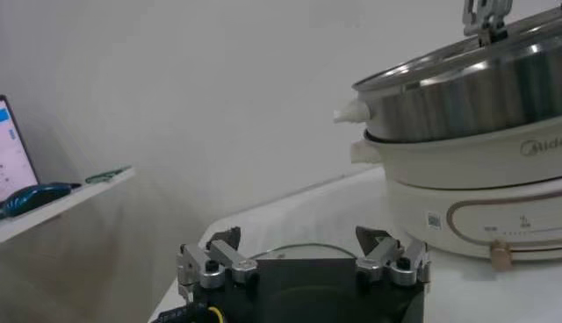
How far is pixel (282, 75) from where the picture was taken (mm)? 679 millimeters.
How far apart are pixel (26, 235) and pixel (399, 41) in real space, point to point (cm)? 115.1 centimeters.
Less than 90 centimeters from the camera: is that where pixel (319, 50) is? Yes.
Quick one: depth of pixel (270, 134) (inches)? 28.2 inches.
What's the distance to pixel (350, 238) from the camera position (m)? 0.452 meters.
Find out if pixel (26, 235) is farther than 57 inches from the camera No.
